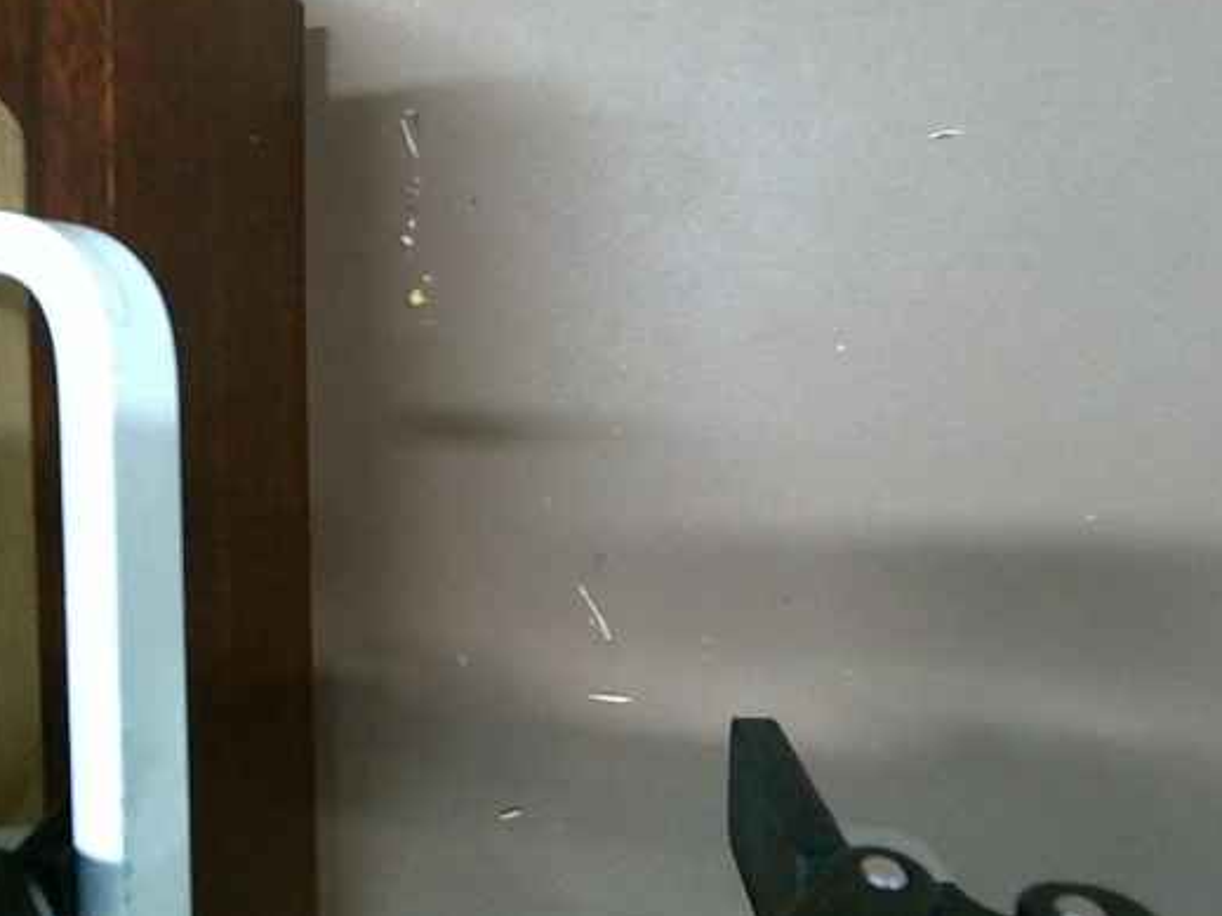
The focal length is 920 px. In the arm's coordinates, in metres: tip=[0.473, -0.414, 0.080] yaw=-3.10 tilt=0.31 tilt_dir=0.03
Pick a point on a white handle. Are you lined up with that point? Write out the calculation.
White handle: at (97, 295)
Where the gripper would land: (584, 591)
Error right in the picture ≈ -0.022 m
Error up in the picture ≈ 0.079 m
Picture right, in the arm's axes = (cos(yaw), sin(yaw)) = (cos(-3.10), sin(-3.10)) = (-0.999, -0.042)
Picture up, in the arm's axes = (-sin(yaw), cos(yaw)) = (0.042, -0.999)
Move = error right · picture right + error up · picture up = -0.022 · (-0.999, -0.042) + 0.079 · (0.042, -0.999) = (0.025, -0.078) m
Target = tip + move = (0.473, -0.414) + (0.025, -0.078) = (0.498, -0.492) m
Distance to move = √(0.025² + (-0.078)²) = 0.082 m
Lined up (within 0.02 m)? 0.082 ≥ 0.02, so no
